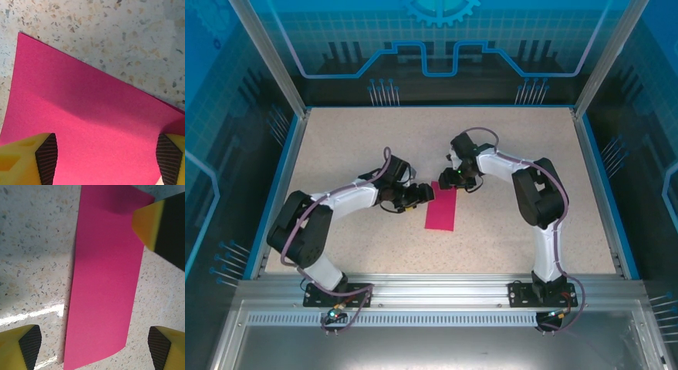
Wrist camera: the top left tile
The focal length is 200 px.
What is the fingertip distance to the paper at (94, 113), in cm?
1.6 centimetres
